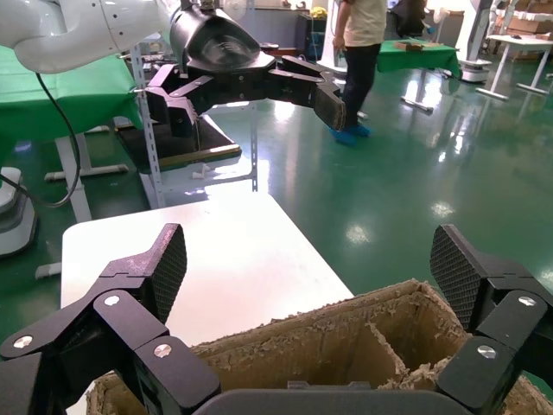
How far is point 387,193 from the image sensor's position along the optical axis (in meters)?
2.570

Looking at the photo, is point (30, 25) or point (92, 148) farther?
point (92, 148)

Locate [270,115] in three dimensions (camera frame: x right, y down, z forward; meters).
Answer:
(-0.064, -0.933, 3.836)

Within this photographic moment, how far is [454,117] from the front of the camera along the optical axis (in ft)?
12.948

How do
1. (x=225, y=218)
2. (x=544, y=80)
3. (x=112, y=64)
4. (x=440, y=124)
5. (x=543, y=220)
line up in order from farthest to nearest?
1. (x=544, y=80)
2. (x=440, y=124)
3. (x=543, y=220)
4. (x=112, y=64)
5. (x=225, y=218)

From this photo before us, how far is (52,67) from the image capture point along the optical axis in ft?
1.752

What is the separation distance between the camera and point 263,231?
3.330 feet

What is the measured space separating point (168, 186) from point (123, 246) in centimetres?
84.9

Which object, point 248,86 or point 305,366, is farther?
point 305,366

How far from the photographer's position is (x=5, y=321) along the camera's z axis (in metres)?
1.504

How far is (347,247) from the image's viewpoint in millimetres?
2062

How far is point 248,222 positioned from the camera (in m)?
1.043

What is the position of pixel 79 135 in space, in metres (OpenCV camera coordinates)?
(-1.190, -0.436, 2.289)

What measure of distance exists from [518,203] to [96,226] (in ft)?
8.602

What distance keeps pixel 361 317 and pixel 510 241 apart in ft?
7.023

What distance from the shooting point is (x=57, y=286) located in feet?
5.478

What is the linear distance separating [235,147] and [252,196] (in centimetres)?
86.5

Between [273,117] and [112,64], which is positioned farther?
[273,117]

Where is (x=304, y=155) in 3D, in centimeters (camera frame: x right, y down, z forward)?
(22.7, -42.2, 304.9)

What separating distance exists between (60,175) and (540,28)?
250.07 inches

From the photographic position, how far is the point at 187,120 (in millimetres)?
251

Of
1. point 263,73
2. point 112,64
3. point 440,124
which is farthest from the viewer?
point 440,124

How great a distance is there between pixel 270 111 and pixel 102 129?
1653mm
